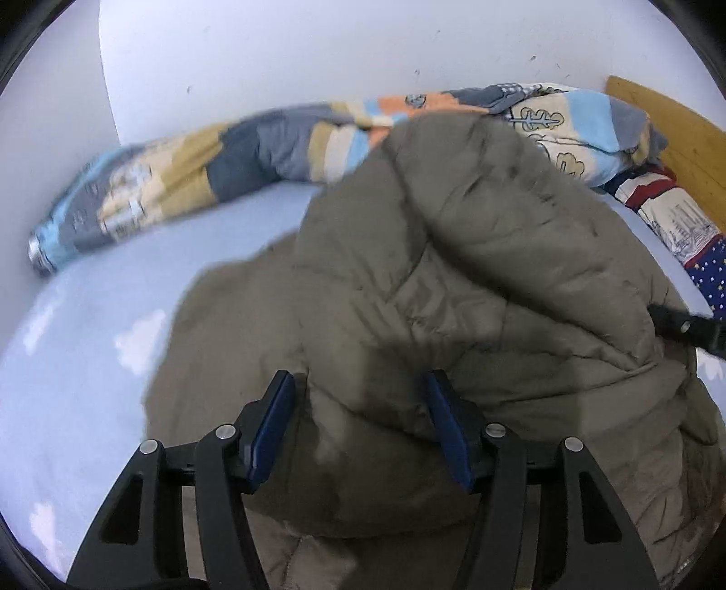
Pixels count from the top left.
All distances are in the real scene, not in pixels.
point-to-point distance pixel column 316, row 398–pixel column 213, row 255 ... 29.3 cm
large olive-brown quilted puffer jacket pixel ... column 454, row 282
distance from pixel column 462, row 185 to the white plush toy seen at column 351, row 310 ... No white plush toy in view
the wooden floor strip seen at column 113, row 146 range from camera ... No wooden floor strip in this image
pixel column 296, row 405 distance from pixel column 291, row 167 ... 41.7 cm
